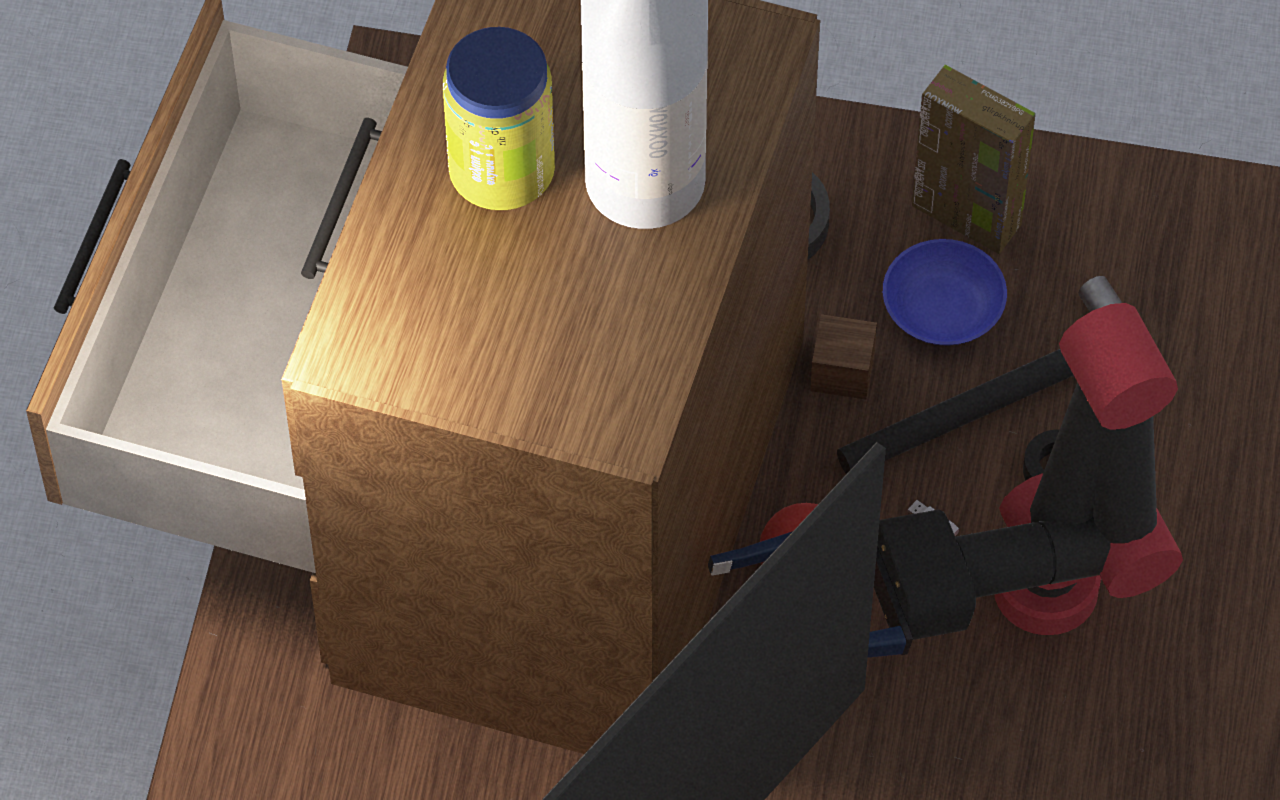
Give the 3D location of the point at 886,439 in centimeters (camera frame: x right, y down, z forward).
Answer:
(20.2, 3.2, 371.7)

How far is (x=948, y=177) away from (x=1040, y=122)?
36.86 inches

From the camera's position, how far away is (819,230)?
12.538ft

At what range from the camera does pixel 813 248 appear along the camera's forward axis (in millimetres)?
3827

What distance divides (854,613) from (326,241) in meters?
0.483

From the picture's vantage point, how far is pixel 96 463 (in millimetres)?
3456

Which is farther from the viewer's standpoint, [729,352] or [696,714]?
[729,352]

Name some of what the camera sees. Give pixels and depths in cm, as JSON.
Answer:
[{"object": "bowl", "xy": [944, 292], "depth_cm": 381.3}, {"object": "jar", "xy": [499, 118], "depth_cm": 320.6}]

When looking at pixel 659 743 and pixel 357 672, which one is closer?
pixel 659 743

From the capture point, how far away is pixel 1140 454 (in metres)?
3.443

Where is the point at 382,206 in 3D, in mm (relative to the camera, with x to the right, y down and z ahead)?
(-188, -141, 3309)

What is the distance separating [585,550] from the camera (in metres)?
3.304

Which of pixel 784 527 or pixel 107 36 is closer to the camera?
pixel 784 527

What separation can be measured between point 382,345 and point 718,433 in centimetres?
31.2

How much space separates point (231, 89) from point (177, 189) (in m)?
0.123

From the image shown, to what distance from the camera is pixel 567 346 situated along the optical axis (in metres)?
3.248

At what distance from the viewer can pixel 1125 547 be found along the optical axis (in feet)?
11.563

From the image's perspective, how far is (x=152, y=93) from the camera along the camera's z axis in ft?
15.516
